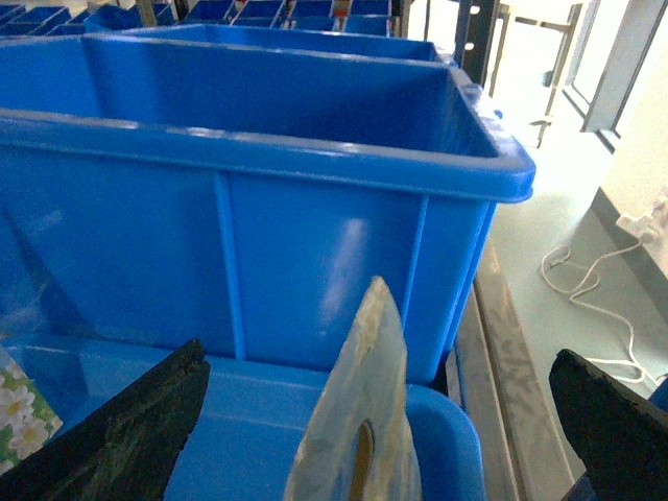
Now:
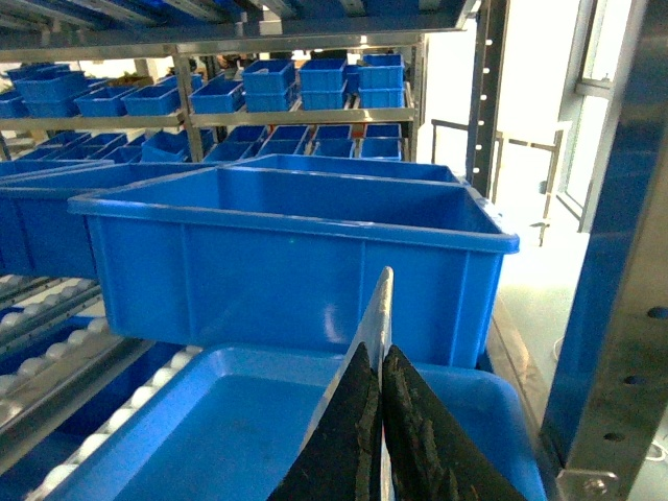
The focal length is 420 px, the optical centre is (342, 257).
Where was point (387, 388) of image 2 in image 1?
on the gripper
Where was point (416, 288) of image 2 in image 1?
[302, 256]
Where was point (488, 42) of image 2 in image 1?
out of view
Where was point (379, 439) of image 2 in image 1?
on the gripper
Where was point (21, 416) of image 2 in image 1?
out of view
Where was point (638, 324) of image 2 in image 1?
out of view
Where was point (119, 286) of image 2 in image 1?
out of view
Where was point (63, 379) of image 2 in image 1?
out of view
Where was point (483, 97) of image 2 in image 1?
out of view
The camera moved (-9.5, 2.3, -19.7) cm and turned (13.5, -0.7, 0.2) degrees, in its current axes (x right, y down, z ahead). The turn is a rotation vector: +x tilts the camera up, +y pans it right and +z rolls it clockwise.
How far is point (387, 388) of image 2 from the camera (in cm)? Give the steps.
Same point in image 1: it moves with the camera, so can't triangulate
Estimated depth ≈ 8.5 cm
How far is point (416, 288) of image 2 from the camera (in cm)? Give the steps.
Same point in image 1: (302, 256)
Lens distortion: small
With the camera's turn undone = (302, 256) rotated by (-13.5, 0.7, -0.2) degrees = (306, 357)
Parallax in x = 306 − 416 = -110 px
Pixels from centre = 306 − 342 = -36 px
Depth = (focal length × move right − pixels from centre × move ahead) / parallax = (420 × (-9.5) − (-36) × (-19.7)) / (-110) = (-3990 − 709.2) / (-110) = -4699.2 / (-110) = 42.7 cm
